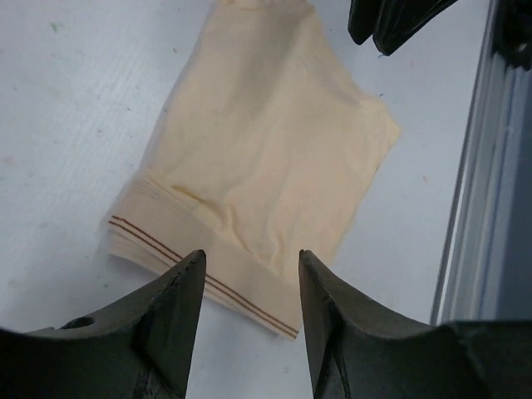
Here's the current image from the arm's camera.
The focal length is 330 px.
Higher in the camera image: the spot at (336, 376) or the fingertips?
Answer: The fingertips.
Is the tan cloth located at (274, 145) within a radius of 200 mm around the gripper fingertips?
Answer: Yes.
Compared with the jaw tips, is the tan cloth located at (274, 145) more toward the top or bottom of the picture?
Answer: Top.
